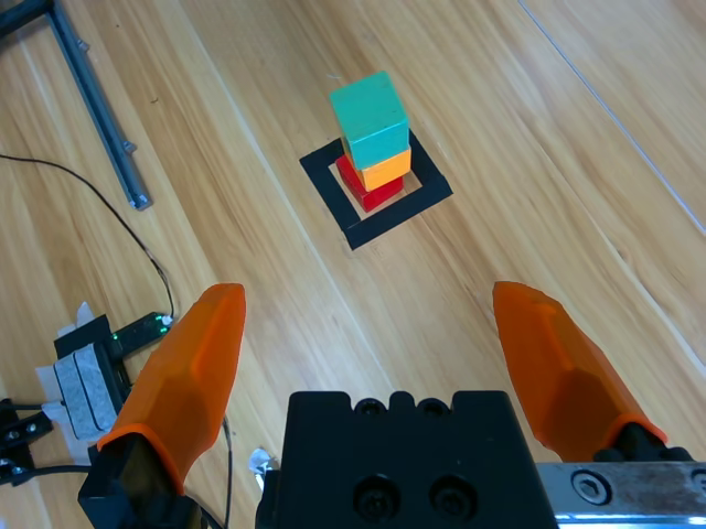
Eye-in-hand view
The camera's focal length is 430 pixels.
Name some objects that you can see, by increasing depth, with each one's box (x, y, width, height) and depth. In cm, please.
teal cube: [330, 72, 79, 98], 27.0 cm
orange cube: [355, 148, 56, 44], 31.8 cm
black electronic device: [54, 312, 118, 128], 36.7 cm
red cube: [335, 154, 69, 59], 36.7 cm
black square frame: [300, 131, 152, 119], 38.3 cm
dark metal bracket: [0, 0, 152, 210], 41.1 cm

